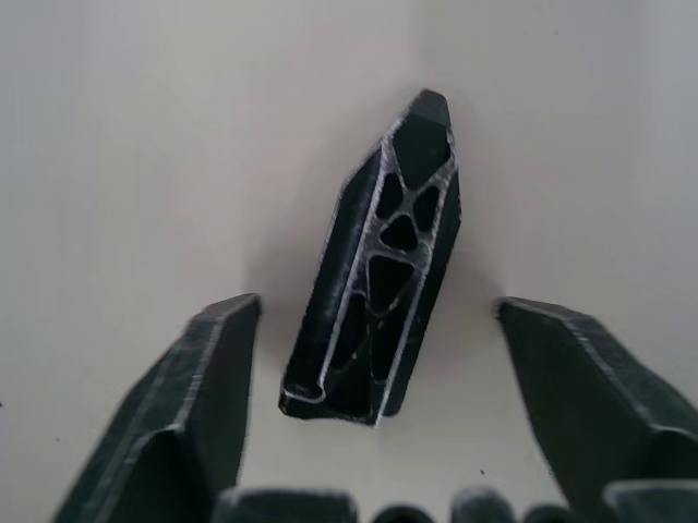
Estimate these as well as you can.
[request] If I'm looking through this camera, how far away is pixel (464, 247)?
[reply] 9.6 centimetres.
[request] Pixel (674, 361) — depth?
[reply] 9.8 centimetres.
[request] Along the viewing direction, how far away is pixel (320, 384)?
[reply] 9.1 centimetres.
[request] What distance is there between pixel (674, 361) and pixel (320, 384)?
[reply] 8.1 centimetres.
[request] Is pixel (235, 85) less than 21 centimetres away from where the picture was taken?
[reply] Yep.
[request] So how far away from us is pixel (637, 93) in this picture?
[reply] 9.6 centimetres.
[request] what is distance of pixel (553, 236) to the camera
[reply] 9.7 centimetres.
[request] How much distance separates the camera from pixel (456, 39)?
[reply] 9.5 centimetres.
